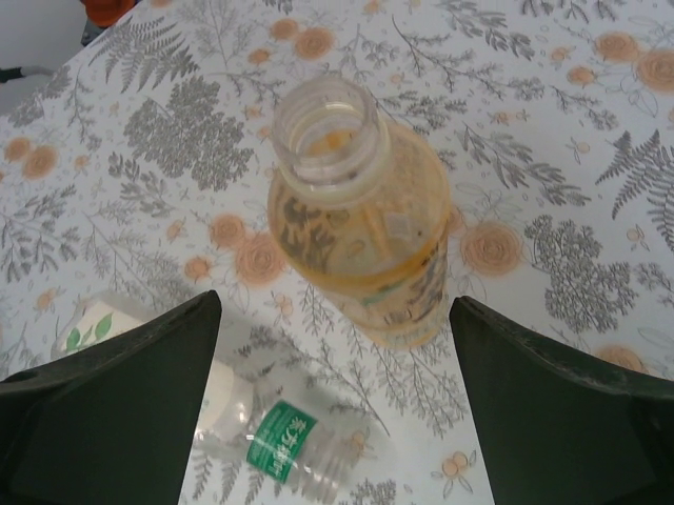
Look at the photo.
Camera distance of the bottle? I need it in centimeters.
11.7 centimeters
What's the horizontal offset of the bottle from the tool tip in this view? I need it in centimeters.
right: 0.7 centimeters
